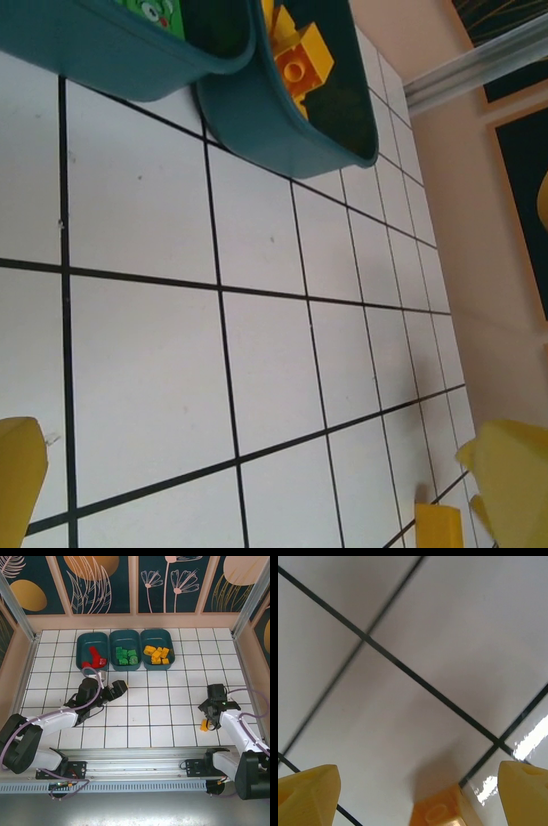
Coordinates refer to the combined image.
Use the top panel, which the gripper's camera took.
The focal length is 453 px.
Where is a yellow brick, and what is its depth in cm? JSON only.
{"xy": [437, 525], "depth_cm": 40.1}
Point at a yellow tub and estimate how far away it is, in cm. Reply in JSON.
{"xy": [283, 114], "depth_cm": 26.0}
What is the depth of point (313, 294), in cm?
36.0
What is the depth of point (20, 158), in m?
0.194
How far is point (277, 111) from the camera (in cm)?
25.9
